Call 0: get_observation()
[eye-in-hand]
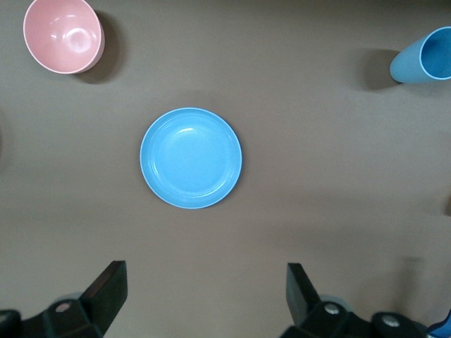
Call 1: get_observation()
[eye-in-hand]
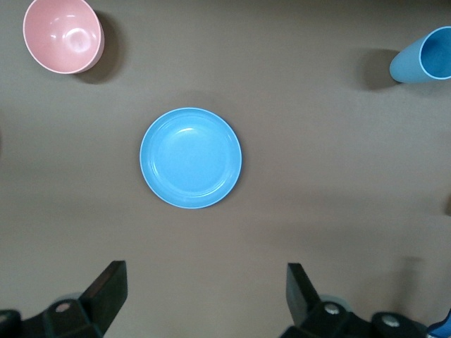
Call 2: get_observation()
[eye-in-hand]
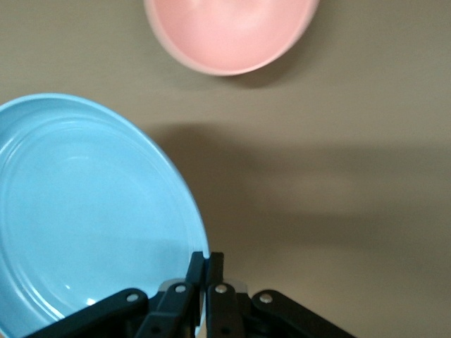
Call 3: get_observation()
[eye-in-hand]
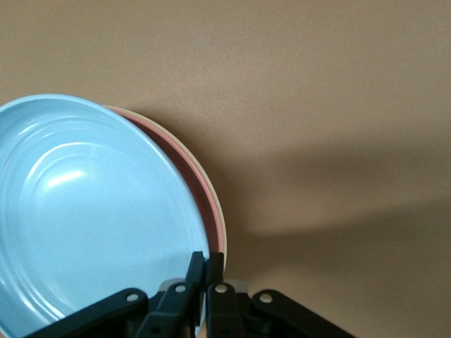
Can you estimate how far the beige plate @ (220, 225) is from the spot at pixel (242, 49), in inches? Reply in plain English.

Approximately 4.9 in.

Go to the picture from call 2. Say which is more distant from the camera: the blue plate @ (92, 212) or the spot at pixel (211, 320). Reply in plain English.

The blue plate @ (92, 212) is further.

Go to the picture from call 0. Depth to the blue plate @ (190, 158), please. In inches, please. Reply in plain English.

21.6 in.

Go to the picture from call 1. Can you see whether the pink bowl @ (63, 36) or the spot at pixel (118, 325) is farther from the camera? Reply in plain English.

The spot at pixel (118, 325).

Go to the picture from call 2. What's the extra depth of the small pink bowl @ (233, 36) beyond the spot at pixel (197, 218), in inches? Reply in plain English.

It's 3.5 in deeper.

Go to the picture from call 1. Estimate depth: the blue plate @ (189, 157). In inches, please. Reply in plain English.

It's 21.6 in away.

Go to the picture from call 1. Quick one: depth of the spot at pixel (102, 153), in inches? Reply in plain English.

21.9 in, roughly.

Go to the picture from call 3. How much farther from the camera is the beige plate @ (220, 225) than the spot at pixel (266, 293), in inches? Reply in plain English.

The beige plate @ (220, 225) is 2.6 in farther back.

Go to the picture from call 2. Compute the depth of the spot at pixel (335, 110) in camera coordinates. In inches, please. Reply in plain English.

Maybe 10.5 in.

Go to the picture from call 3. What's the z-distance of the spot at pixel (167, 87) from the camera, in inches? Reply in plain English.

8.3 in from the camera.

